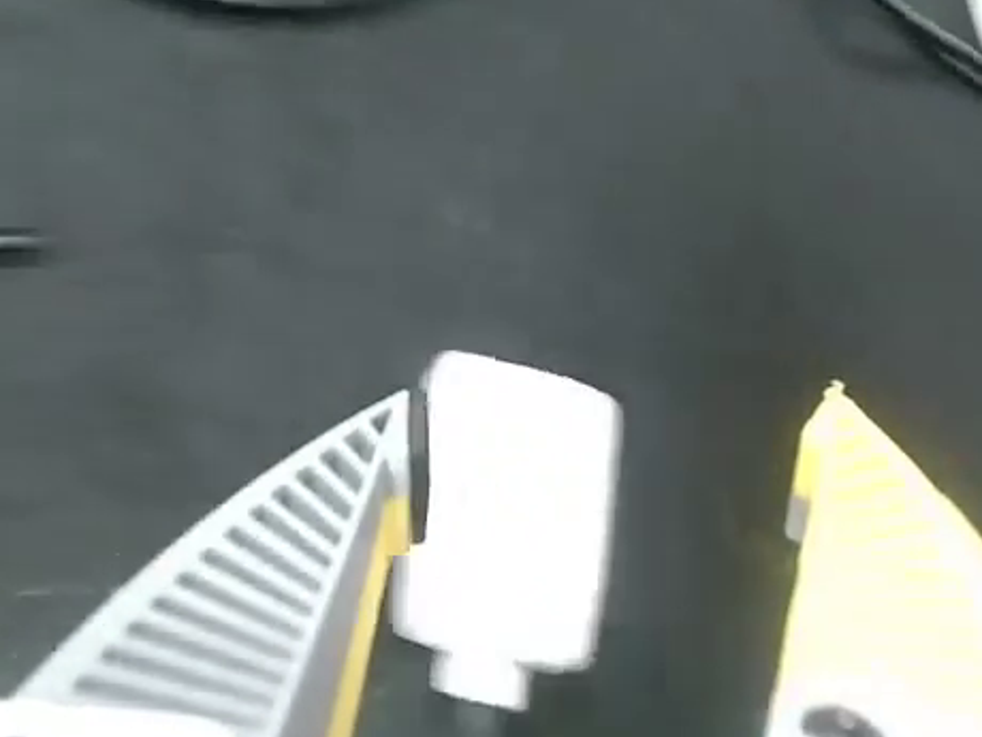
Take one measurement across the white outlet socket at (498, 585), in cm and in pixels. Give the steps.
Real size ≈ 5.8 cm
Endpoints: (480, 703), (532, 368)
Size in pixels = √((532 − 480)² + (703 − 368)²) = 339 px
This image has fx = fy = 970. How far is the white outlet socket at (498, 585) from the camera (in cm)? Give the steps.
Distance from the camera = focal length × real size ÷ size in pixels = 970 × 5.8 ÷ 339 = 16.6 cm
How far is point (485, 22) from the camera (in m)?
0.221
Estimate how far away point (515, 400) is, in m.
0.176
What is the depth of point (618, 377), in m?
0.203
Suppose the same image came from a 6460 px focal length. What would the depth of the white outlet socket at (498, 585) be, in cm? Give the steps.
Distance from the camera = focal length × real size ÷ size in pixels = 6460 × 5.8 ÷ 339 = 110.5 cm
